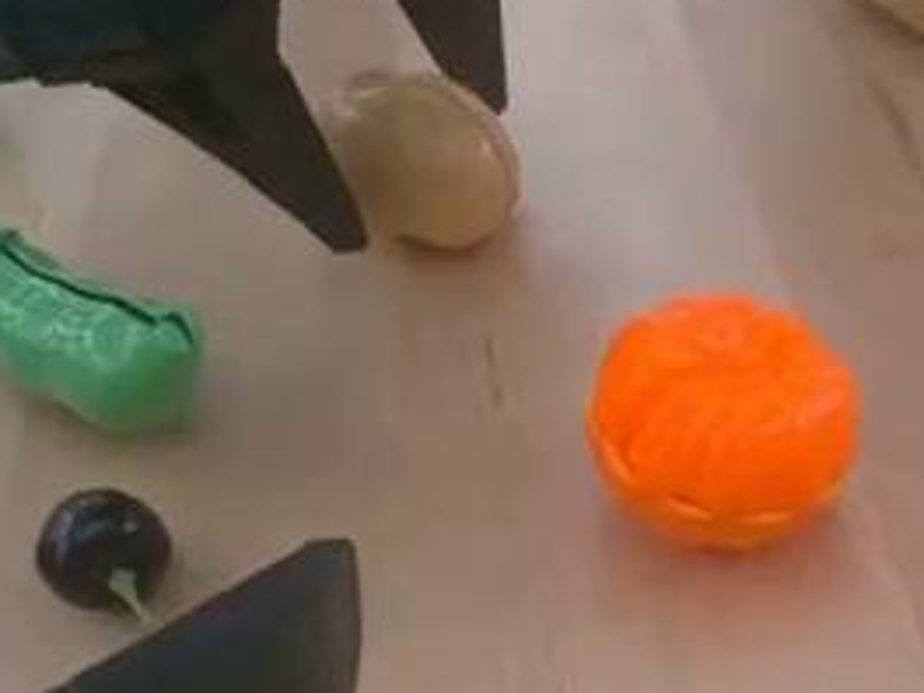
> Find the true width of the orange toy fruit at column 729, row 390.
2.0 in
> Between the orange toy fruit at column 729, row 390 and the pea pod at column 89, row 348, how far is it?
5.5 in
